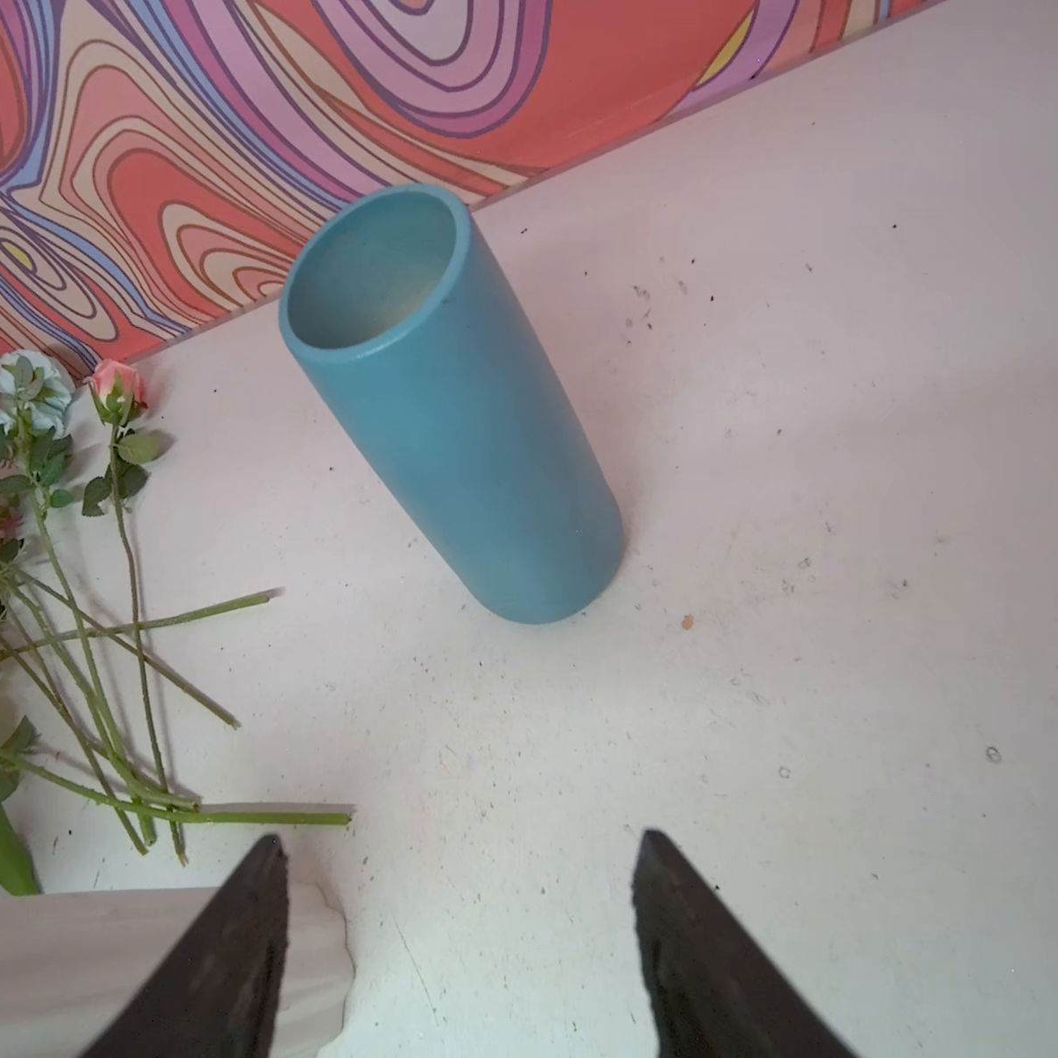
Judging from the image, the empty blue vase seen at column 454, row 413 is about 21.9 cm long.
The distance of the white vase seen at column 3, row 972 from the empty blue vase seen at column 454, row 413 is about 21.7 cm.
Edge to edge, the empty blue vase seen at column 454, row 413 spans 7.8 cm.
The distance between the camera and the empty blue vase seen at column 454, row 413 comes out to 20.1 cm.
